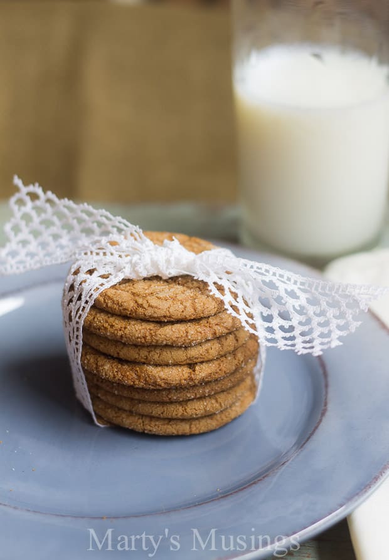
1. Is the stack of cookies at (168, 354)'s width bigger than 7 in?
nope
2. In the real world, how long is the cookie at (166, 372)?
2.6 in
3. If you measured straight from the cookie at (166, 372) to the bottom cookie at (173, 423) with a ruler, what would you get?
1.1 in
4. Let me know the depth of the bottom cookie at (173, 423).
17.8 in
